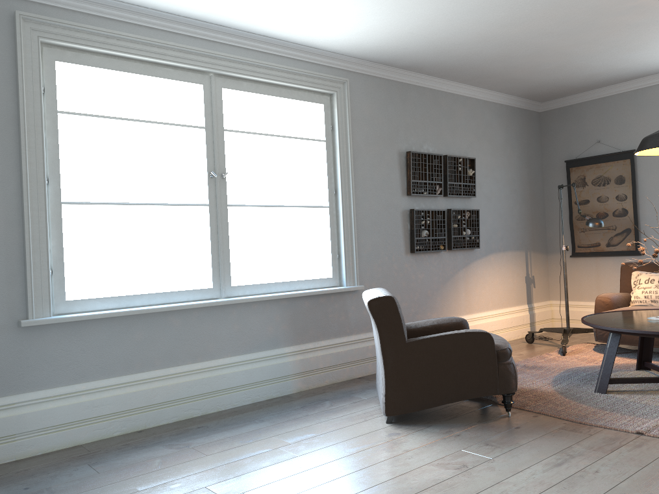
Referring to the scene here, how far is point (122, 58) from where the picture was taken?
3.80 meters

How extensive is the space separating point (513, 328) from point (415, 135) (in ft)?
8.14

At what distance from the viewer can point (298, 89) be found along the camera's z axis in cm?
473

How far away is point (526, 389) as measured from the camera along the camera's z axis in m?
4.13

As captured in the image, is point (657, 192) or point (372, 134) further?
point (657, 192)

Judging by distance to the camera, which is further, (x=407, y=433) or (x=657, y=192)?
(x=657, y=192)

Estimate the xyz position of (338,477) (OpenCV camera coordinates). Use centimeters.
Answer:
(4, 110, 275)

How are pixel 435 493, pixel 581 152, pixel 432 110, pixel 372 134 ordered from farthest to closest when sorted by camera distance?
1. pixel 581 152
2. pixel 432 110
3. pixel 372 134
4. pixel 435 493

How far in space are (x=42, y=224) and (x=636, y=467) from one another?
340cm

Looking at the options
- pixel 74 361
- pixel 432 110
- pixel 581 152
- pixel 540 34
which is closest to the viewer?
pixel 74 361

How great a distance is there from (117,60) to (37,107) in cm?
64

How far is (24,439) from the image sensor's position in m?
3.26

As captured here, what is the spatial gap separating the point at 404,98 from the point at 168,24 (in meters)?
2.37

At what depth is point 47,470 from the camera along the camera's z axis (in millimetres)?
3045

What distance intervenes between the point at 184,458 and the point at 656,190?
17.7 feet

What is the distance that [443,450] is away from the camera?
3046 mm

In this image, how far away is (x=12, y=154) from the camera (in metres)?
3.31

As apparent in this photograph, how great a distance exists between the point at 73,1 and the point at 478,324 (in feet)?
15.1

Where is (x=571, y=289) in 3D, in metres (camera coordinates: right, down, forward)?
(2.85, 0.50, 6.78)

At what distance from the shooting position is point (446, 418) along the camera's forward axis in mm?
3606

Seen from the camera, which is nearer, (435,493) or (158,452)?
(435,493)

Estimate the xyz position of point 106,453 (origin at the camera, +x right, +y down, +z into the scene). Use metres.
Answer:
(-1.26, 1.17, 3.27)

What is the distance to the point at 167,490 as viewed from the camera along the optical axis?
8.85 ft
